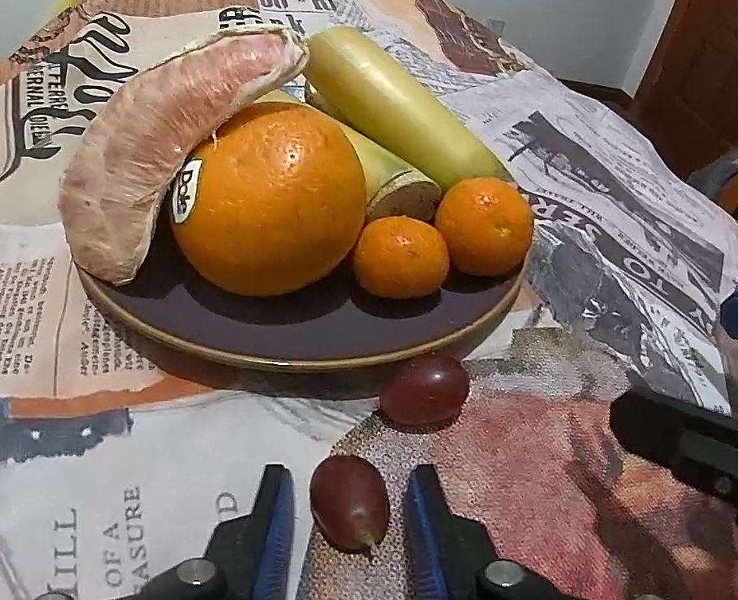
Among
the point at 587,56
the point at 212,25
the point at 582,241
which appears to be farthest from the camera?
the point at 587,56

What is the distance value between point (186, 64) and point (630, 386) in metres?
0.190

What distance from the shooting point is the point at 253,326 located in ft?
0.518

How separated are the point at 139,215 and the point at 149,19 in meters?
0.375

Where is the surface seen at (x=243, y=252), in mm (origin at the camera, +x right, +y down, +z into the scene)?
(-37, -14, 141)

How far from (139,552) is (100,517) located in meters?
0.016

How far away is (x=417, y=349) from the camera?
147 mm

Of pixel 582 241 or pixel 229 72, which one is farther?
pixel 582 241

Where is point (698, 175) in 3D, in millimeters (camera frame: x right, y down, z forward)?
(1208, -493, 1472)

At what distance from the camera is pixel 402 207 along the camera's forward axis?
187mm

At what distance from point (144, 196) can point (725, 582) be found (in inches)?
8.71

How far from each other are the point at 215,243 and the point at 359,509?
0.085m

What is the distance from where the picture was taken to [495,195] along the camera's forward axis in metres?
0.169

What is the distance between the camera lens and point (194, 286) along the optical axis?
0.553 feet

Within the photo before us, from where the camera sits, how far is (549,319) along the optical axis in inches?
7.13

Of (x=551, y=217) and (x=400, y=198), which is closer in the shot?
(x=400, y=198)

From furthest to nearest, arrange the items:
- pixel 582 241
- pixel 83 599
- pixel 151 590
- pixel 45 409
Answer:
pixel 582 241 → pixel 45 409 → pixel 83 599 → pixel 151 590

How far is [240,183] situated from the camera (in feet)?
0.447

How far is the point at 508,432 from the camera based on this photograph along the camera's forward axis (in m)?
0.144

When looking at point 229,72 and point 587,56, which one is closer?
point 229,72

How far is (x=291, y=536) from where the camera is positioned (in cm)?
10.9

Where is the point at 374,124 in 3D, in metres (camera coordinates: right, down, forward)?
(0.003, -0.076, 0.202)

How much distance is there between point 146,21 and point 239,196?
1.272 feet
